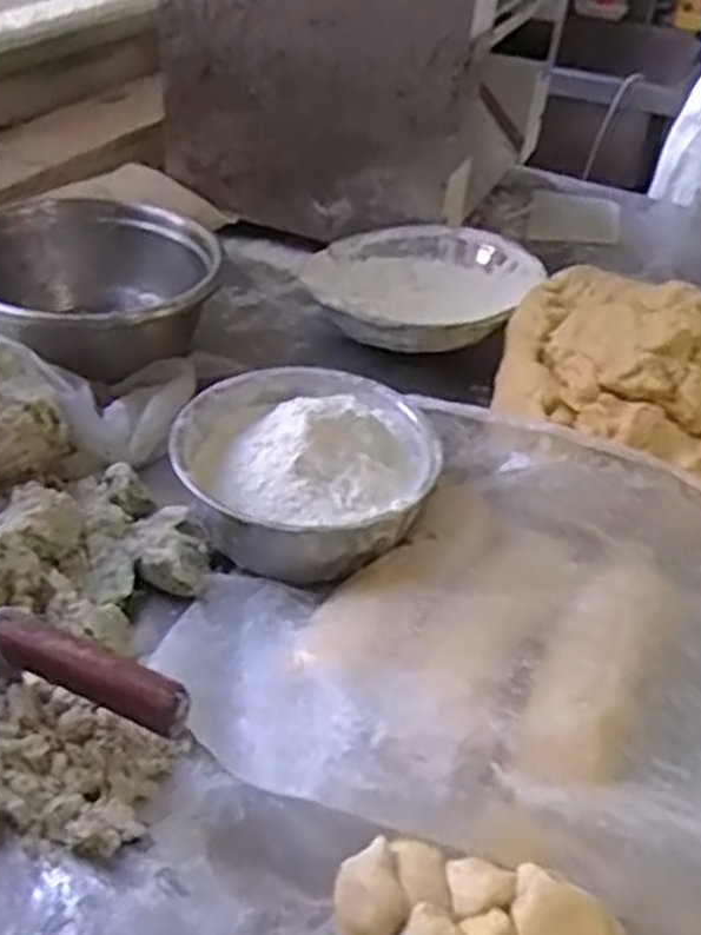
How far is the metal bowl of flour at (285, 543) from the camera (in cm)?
69.9
